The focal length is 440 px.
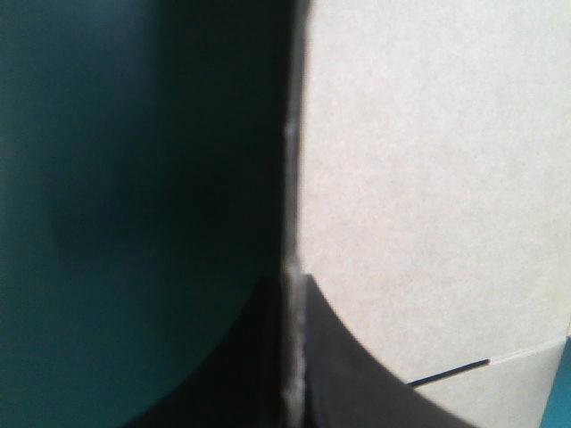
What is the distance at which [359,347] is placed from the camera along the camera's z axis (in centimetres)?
8.2

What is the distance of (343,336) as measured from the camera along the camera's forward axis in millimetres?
85

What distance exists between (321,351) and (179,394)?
2.6 cm

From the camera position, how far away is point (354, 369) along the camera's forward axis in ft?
0.241

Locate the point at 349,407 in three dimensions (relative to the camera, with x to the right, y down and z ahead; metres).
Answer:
(0.009, 0.030, 0.062)

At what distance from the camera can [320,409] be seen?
0.202ft

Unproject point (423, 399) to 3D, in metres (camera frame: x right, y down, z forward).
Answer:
(0.020, 0.030, 0.065)

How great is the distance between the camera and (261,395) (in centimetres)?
6.6

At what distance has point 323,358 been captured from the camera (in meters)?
0.077

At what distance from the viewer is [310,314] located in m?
0.093

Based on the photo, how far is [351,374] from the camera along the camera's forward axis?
72 millimetres
